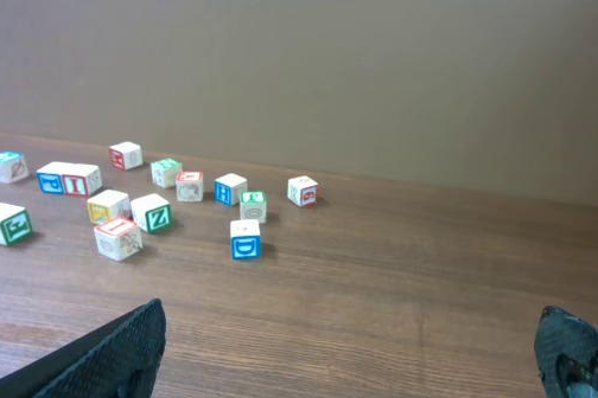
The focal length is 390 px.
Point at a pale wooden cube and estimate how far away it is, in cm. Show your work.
Pixel: (5, 165)
Endpoints: (2, 152), (10, 182)
Apparent span = √((10 - 2)² + (182 - 152)²) = 31 px
Real span ≈ 3.8 cm
Depth = focal length · real span / apparent span = 390 · 3.8 / 31 = 47.8 cm
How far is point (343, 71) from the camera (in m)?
0.562
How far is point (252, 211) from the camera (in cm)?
46.3
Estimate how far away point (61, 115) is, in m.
0.618
